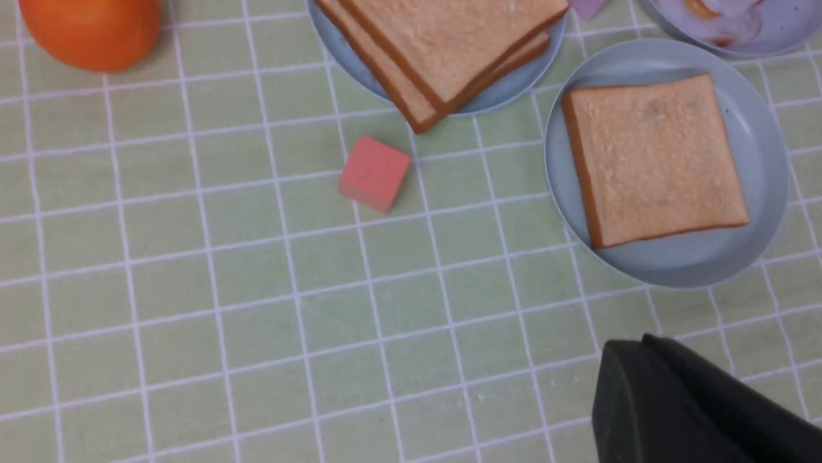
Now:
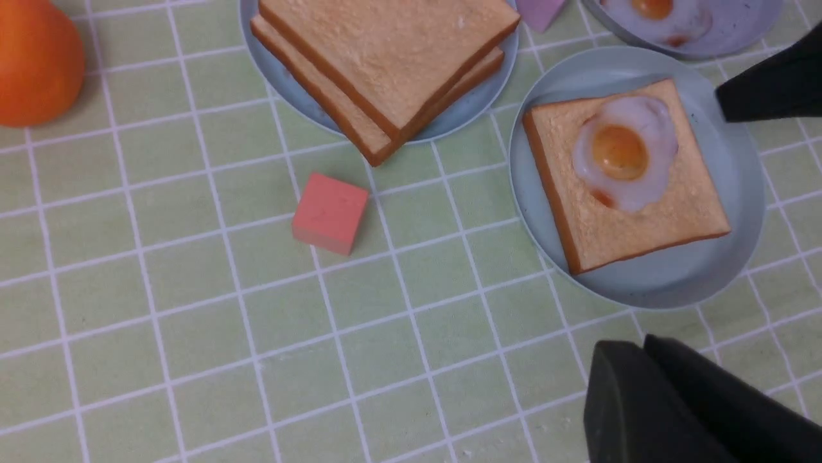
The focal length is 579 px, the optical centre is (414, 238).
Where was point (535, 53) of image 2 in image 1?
[581, 38]
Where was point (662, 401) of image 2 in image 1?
on the gripper
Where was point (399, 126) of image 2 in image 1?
[445, 99]
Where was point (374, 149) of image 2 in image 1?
[419, 118]
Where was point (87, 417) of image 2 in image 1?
[143, 332]
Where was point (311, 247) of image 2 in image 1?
[353, 202]
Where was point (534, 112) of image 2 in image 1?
[574, 94]
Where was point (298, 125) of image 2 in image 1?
[350, 89]
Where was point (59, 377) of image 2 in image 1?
[123, 295]
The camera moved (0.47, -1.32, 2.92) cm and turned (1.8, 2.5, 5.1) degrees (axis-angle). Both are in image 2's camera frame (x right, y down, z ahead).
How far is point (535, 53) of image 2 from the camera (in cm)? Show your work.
Match in image 1: (581, 38)
Lens distortion: small
With the camera's turn undone = (581, 38) rotated by (-1.8, -2.5, -5.1) degrees = (535, 48)
Parallax in y = 48 - 53 = -5 px, too small to triangulate
Depth by eye: about 42.5 cm
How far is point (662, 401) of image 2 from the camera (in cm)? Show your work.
Match in image 1: it moves with the camera, so can't triangulate
Depth by eye: about 9.2 cm
